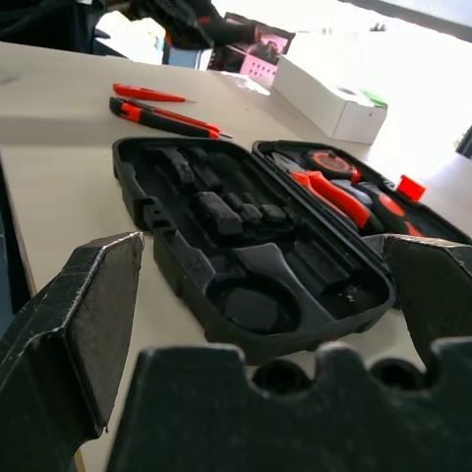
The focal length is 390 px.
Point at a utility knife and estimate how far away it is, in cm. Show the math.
Location: (164, 115)
Endpoints: (109, 104), (219, 136)
Size in the image = √((219 − 109)² + (136 − 104)²) = 115 px
Physical size ≈ 13.3 cm
Depth = focal length × physical size / size in the image = 390 × 13.3 / 115 = 45.1 cm
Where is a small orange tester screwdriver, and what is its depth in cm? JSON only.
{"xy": [151, 95], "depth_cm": 53.7}
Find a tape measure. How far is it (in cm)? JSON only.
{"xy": [328, 163], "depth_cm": 44.9}
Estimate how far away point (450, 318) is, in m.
0.073
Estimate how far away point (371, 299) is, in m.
0.268
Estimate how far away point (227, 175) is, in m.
0.375
